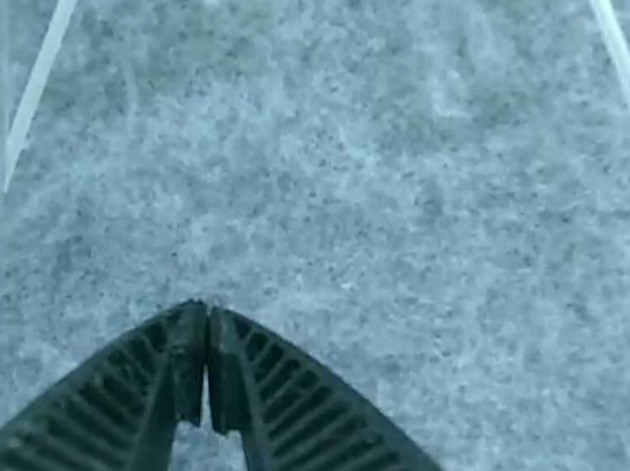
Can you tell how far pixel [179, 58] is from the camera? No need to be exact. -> 14 cm
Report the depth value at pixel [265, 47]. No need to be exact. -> 14 cm
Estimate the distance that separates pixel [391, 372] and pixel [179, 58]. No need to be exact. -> 7 cm
